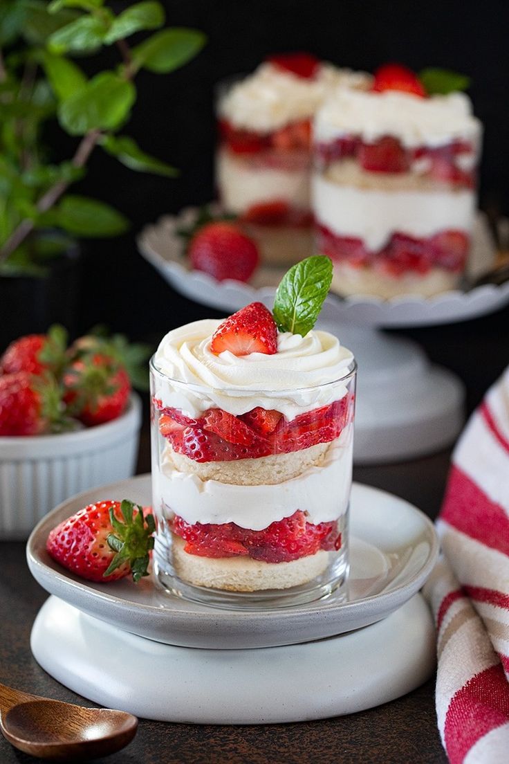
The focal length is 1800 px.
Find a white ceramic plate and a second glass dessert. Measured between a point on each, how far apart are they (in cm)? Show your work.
White ceramic plate: pixel (198, 625), depth ≈ 67.8 cm
Second glass dessert: pixel (396, 186), depth ≈ 95.2 cm
Offset across the image ≈ 21.8 cm
Depth offset = 95.2 - 67.8 = 27.4 cm
Straight-line distance = √(offset across the image² + depth offset²) = √(21.8² + 27.4²) = 35.0 cm
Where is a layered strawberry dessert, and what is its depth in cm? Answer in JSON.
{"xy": [252, 453], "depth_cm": 68.5}
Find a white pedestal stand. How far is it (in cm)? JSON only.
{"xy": [236, 670], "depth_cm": 69.2}
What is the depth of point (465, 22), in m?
1.11
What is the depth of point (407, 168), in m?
0.95
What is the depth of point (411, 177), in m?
0.95
